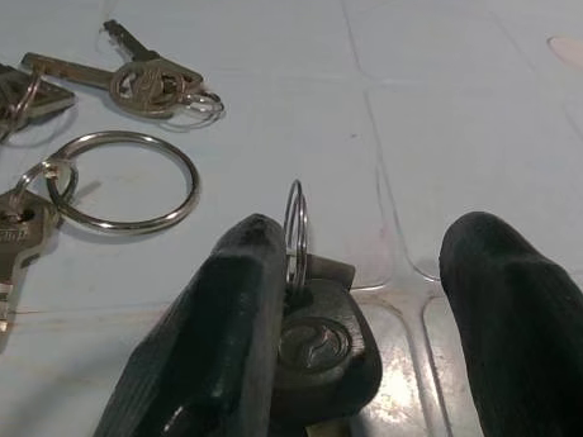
checking depth order, pixel (57, 28) or pixel (373, 380) nearer the camera?

pixel (373, 380)

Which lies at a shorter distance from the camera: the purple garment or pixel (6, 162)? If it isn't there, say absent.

absent

Estimate how far from the lens pixel (88, 86) is. I need it in cm. Leave out the unit.

17.8

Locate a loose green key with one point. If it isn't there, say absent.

absent

Give a pixel on a black-headed key, and its distance along the optical axis in cm. If it isn't there, say absent.

(318, 347), 11.0 centimeters

